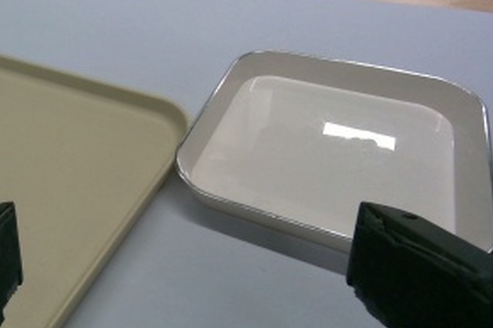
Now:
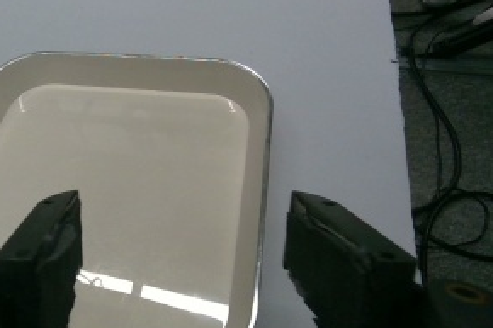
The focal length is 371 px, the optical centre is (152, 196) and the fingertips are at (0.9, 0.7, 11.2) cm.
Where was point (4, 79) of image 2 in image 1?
[243, 65]
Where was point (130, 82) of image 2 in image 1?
[347, 85]
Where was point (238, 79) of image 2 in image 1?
[455, 96]
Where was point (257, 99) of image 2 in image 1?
[471, 116]
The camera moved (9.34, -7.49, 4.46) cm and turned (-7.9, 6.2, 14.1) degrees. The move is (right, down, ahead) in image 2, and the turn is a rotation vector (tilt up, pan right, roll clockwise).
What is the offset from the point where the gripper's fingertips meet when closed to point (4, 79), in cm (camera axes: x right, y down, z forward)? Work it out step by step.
Match in image 1: (243, 65)
Lens distortion: small
With the camera's turn undone = (243, 65) rotated by (7.9, -6.2, -14.1) degrees = (164, -7)
Shift in x = 164 - 4 = 160 px
Pixels from centre = 164 - 152 = 12 px
Depth = (focal length * move right - pixels from centre * move ahead) / shift = (371 * 9.34 - 12 * 4.46) / 160 = (3465.14 - 53.52) / 160 = 3411.62 / 160 = 21.3 cm
Right of the camera = (x - centre x) * depth / focal length = (4 - 152) * 21.3 / 371 = -8.5 cm
Down from the camera = (y - centre y) * depth / focal length = (79 - 196) * 21.3 / 371 = -6.7 cm
From the fingertips = (right, down, depth) - fingertips = (-8.5, -6.7, 21.3) - (0.9, 0.7, 11.2) = (-9.4, -7.4, 10.1) cm
Between the fingers? no
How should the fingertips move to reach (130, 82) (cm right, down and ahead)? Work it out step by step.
Match in image 1: (347, 85)
Lens distortion: small
With the camera's turn undone = (347, 85) rotated by (7.9, -6.2, -14.1) degrees = (270, -7)
Shift in x = 270 - 130 = 140 px
Pixels from centre = 270 - 152 = 118 px
Depth = (focal length * move right - pixels from centre * move ahead) / shift = (371 * 9.34 - 118 * 4.46) / 140 = (3465.14 - 526.28) / 140 = 2938.86 / 140 = 21.0 cm
Right of the camera = (x - centre x) * depth / focal length = (130 - 152) * 21.0 / 371 = -1.2 cm
Down from the camera = (y - centre y) * depth / focal length = (82 - 196) * 21.0 / 371 = -6.5 cm
From the fingertips = (right, down, depth) - fingertips = (-1.2, -6.5, 21.0) - (0.9, 0.7, 11.2) = (-2.1, -7.2, 9.8) cm
Between the fingers? no
